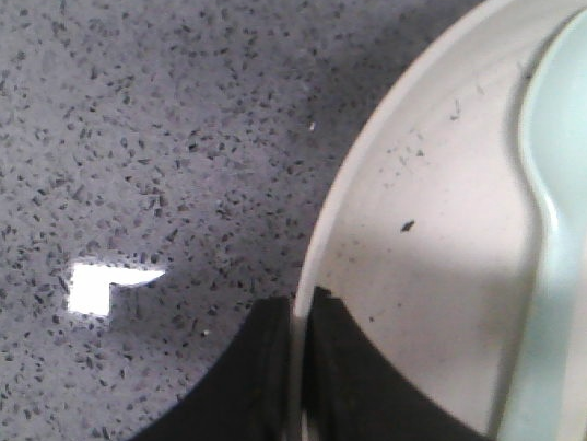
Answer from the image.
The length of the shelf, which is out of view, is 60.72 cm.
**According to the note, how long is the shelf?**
The shelf is 60.72 cm long.

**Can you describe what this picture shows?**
A close-up view shows part of a round, pale dish holding a light blue-green utensil, set on a grey speckled surface with a bright reflection, and a dark blurry shape at the bottom.

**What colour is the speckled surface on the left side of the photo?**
It is grey with dark speckles.

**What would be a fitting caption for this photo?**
A pale utensil resting in a round dish on a speckled surface.

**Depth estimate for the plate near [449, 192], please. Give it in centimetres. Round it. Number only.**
15

